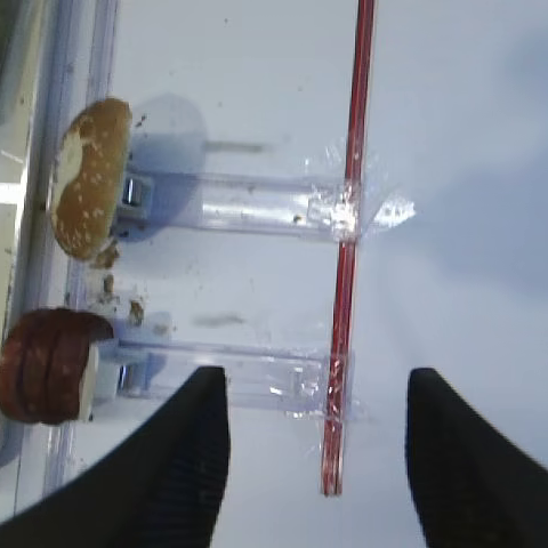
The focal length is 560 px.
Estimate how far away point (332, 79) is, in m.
0.347
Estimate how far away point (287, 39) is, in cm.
35.1
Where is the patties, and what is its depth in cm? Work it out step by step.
Pixel: (47, 364)
Endpoints: (22, 422), (70, 311)
Size in pixels = √((70 - 22)² + (422 - 311)²) = 121 px
Real size ≈ 6.2 cm
Depth = focal length · real size / size in pixels = 560 · 6.2 / 121 = 28.7 cm
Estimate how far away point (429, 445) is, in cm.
8.5
